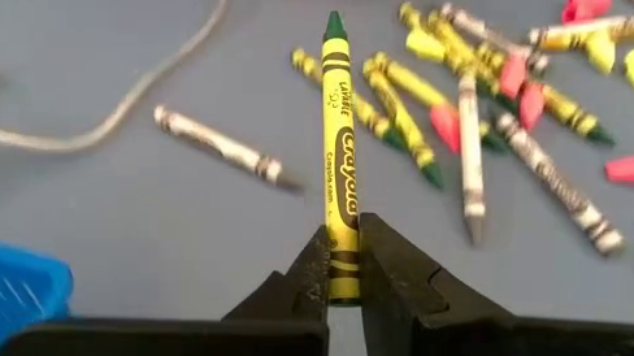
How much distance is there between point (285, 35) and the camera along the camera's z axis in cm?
26.9

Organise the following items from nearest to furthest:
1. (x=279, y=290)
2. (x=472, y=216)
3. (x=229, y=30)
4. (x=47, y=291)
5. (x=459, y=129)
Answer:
(x=279, y=290) → (x=47, y=291) → (x=472, y=216) → (x=459, y=129) → (x=229, y=30)

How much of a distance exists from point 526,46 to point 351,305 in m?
0.242

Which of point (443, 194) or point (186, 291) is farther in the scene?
point (443, 194)

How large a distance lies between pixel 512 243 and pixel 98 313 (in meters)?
0.171

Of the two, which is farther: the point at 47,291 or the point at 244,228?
the point at 244,228

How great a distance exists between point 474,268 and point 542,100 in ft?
0.350

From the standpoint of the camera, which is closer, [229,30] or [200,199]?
[200,199]

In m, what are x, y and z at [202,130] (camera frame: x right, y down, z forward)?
(-0.058, -0.024, 0.207)

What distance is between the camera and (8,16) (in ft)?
0.902

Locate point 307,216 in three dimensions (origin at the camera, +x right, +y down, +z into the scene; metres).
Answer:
(-0.005, 0.017, 0.189)

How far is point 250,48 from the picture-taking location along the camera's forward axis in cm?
26.1

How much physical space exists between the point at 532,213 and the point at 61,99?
0.251 meters

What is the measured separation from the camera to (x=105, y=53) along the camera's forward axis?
25.4cm

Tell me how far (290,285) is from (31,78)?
248mm

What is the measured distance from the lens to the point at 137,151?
0.680 ft

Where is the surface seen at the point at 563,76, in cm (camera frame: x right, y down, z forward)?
(14.4, -6.0, 25.3)

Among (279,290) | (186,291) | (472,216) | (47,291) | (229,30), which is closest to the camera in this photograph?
(279,290)

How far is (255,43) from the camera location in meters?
0.264

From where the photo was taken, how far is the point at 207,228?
183mm

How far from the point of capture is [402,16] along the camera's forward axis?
281mm

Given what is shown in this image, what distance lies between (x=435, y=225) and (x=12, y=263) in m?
0.157

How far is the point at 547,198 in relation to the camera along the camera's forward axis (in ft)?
0.656
